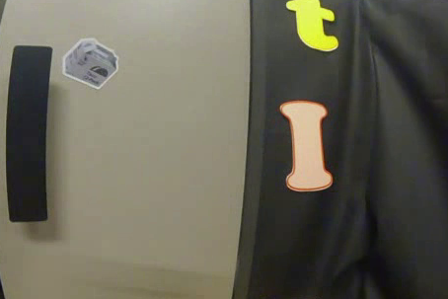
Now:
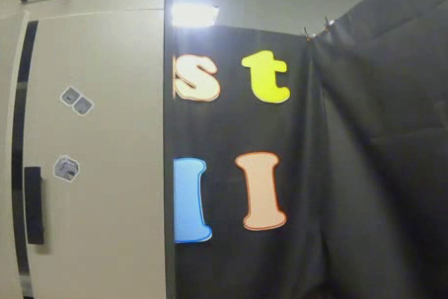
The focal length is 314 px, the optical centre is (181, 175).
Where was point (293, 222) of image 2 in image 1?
[337, 186]
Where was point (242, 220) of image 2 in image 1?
[284, 178]
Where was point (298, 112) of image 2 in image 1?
[345, 66]
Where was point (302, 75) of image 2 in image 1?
[349, 28]
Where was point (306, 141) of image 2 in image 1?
[353, 97]
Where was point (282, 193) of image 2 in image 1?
[330, 151]
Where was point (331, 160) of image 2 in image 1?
[382, 120]
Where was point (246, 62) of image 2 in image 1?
[291, 5]
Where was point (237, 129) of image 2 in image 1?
[281, 74]
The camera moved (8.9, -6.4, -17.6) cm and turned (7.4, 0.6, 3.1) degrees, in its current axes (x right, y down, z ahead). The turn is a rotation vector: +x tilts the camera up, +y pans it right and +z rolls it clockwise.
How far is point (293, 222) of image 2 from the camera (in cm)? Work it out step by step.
In image 1: (337, 186)
Lens distortion: too large to triangulate
Estimated depth ≈ 113.8 cm
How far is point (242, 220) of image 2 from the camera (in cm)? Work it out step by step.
In image 1: (284, 178)
Lens distortion: too large to triangulate
Estimated depth ≈ 107.9 cm
